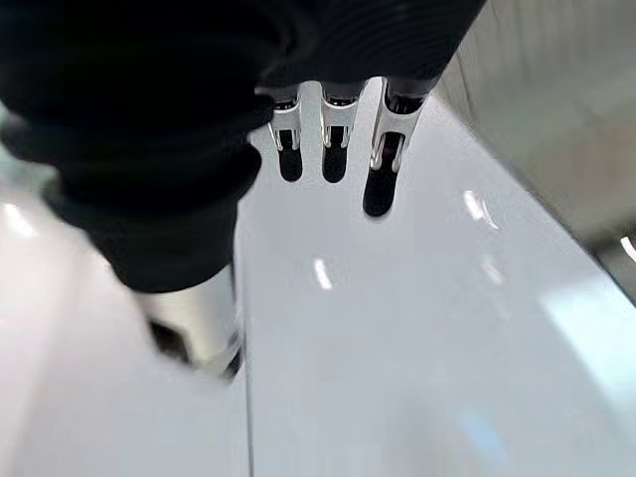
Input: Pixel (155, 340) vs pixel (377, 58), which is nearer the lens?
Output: pixel (377, 58)
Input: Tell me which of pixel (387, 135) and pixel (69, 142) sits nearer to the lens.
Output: pixel (69, 142)
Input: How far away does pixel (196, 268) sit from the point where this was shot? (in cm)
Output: 9.4 centimeters
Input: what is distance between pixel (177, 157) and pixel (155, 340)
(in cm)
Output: 9.5 centimeters
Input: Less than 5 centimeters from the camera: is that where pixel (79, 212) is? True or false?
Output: false
